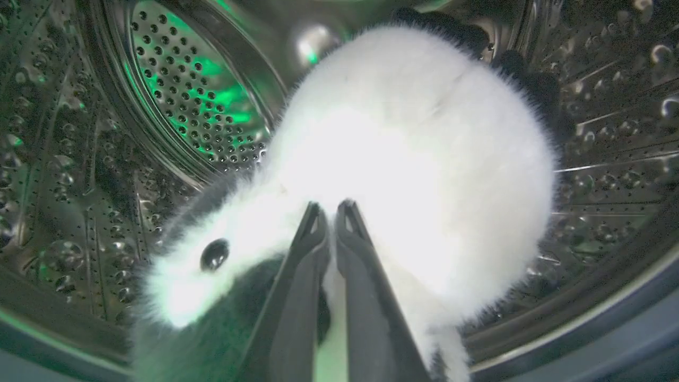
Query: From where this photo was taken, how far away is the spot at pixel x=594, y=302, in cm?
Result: About 12.5 centimeters.
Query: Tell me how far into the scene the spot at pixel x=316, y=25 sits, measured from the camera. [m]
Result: About 0.300 meters.
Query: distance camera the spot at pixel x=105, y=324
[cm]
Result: About 13.1 centimeters.
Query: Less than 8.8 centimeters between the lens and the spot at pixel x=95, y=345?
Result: No.
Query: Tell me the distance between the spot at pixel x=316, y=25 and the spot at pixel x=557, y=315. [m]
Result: About 0.339 meters.
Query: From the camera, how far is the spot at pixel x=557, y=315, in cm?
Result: About 13.6 centimeters.
